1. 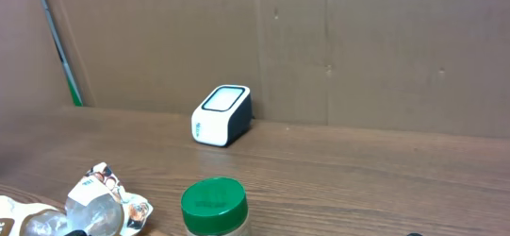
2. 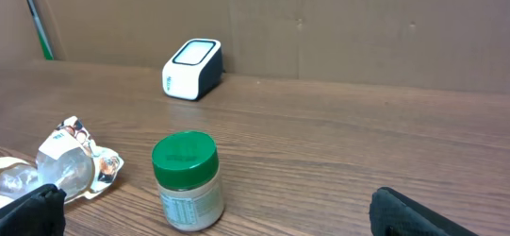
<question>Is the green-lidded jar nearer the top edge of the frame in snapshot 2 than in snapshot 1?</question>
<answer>Yes.</answer>
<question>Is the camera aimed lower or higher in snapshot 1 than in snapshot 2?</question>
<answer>Higher.</answer>
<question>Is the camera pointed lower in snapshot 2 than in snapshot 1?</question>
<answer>Yes.</answer>
